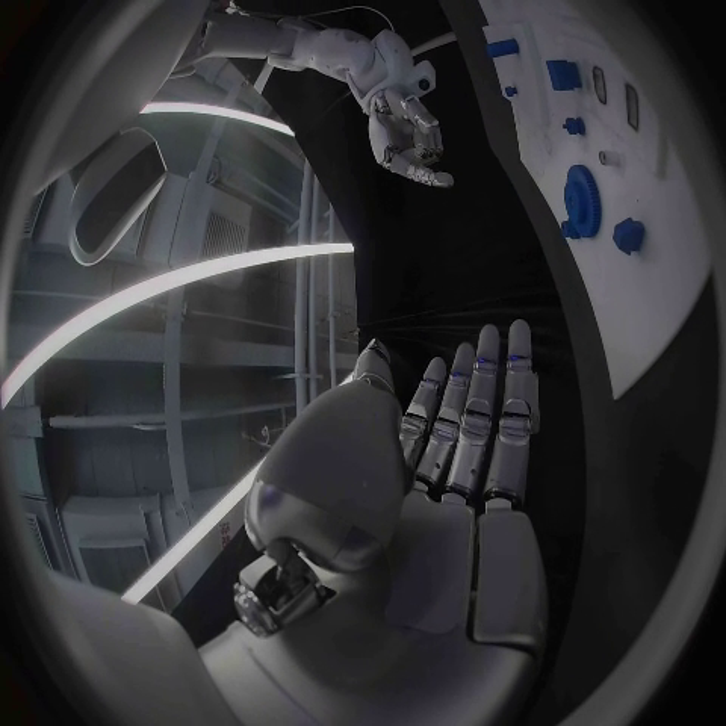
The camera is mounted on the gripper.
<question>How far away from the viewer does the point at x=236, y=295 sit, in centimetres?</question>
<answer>approx. 190.5 cm</answer>
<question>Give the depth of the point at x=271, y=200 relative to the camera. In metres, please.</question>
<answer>approx. 2.461 m</answer>
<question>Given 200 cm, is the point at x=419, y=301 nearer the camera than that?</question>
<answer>yes</answer>
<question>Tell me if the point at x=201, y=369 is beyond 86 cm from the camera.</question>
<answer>yes</answer>
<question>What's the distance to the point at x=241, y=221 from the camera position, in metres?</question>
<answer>approx. 2.079 m</answer>
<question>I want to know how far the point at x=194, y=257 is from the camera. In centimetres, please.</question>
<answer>approx. 161.7 cm</answer>
